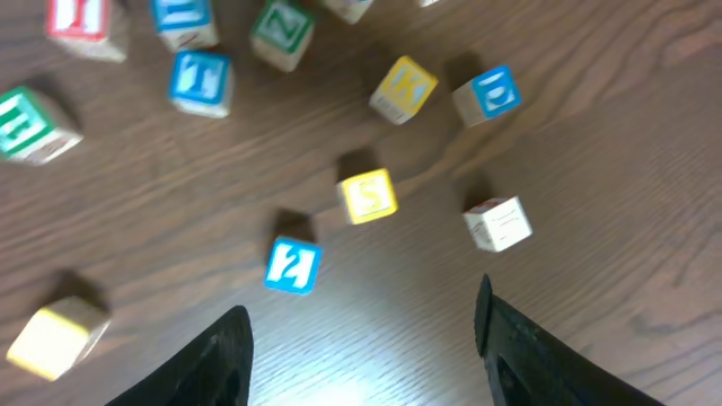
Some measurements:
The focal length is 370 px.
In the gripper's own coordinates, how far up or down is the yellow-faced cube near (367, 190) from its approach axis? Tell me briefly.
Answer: Move 0.8 inches down.
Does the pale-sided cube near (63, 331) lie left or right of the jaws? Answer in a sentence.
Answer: Aligning the TCP with the pale-sided cube near (63, 331) requires a shift to the left.
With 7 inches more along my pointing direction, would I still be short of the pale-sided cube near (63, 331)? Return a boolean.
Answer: false
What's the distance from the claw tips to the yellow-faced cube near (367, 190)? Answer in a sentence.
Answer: The gap from the gripper tips to the yellow-faced cube near (367, 190) is around 5.9 inches.
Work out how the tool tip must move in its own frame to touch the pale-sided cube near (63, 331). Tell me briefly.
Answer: You'd move 6.6 inches left, 3.2 inches down and 3.3 inches forward.
